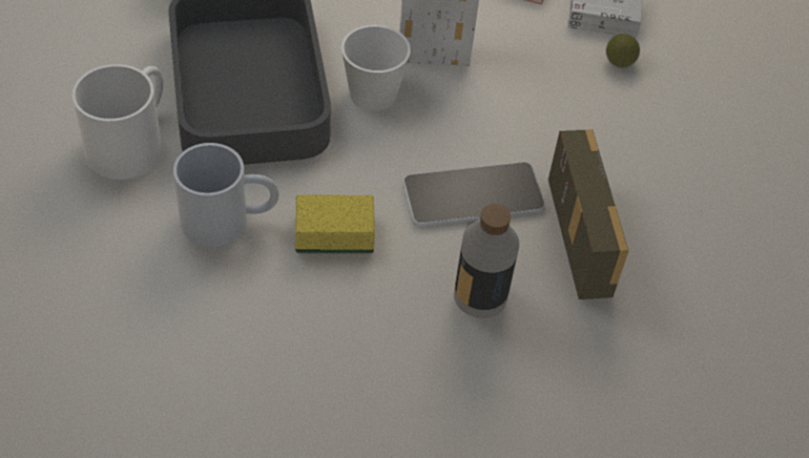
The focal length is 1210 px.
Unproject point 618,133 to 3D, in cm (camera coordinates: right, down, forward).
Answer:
(26.0, -11.6, 147.2)

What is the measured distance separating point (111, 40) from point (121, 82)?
16.6 cm

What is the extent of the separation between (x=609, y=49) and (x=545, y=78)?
0.089 meters

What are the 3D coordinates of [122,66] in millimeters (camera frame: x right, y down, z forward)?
(-315, -182, 1355)

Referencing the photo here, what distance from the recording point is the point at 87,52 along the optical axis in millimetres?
1502

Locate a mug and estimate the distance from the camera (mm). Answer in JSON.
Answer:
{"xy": [126, 135], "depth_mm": 1325}

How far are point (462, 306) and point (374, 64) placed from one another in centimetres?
36.1

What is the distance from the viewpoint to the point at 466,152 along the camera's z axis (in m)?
1.437

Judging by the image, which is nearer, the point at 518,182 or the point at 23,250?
the point at 23,250

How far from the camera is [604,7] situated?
5.160 ft

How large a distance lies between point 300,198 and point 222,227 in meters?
0.091

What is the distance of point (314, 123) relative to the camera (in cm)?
137.9

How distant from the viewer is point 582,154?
4.366ft

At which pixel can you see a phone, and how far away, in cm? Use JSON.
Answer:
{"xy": [471, 193], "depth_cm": 138.6}

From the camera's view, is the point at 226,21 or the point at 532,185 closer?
the point at 532,185

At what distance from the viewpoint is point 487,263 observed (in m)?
1.214

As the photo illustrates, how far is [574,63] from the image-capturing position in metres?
1.544

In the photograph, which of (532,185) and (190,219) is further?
(532,185)

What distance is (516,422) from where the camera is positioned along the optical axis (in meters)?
1.212
